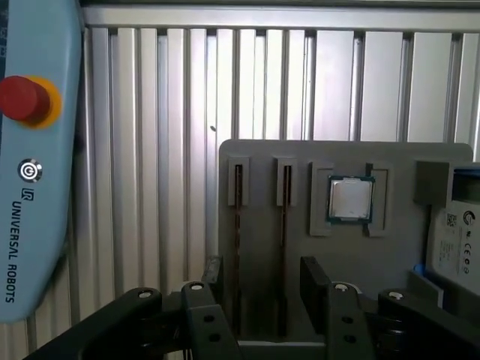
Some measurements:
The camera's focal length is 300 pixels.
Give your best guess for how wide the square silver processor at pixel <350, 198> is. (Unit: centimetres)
Close to 3.5 cm.

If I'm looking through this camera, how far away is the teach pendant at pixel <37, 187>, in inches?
Close to 8.5 in.

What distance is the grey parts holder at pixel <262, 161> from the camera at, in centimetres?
I'd estimate 23.6 cm.

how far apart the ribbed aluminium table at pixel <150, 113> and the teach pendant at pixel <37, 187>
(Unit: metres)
Roughly 0.100 m.

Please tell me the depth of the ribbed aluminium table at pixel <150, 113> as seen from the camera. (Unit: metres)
Maybe 0.243 m.

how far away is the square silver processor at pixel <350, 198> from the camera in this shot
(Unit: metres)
Roughly 0.230 m.

